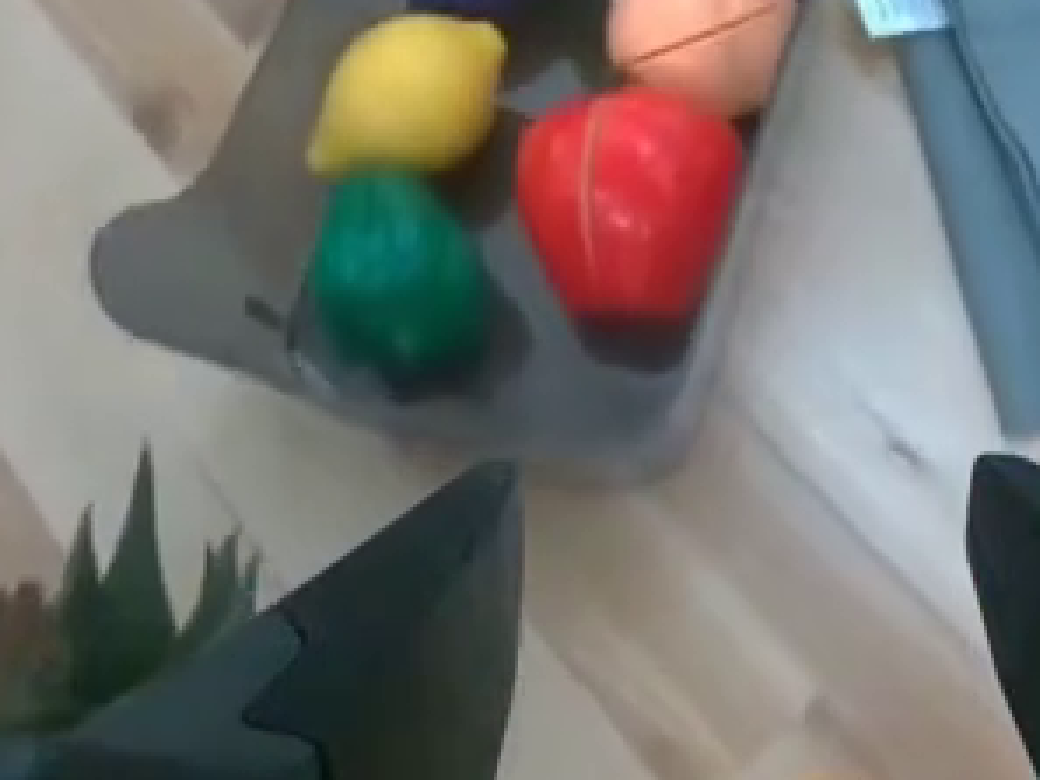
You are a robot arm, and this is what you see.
* **object width the yellow lemon @ 407,110:** 44 mm
* **estimated width of the red tomato @ 632,159:** 54 mm
* **the dark-green pepper @ 400,285 grasp width:** 42 mm
* **the dark-green pepper @ 400,285 z distance from camera:** 279 mm
* **distance the yellow lemon @ 407,110 to the dark-green pepper @ 400,285:** 54 mm
* **depth of the red tomato @ 632,159:** 276 mm
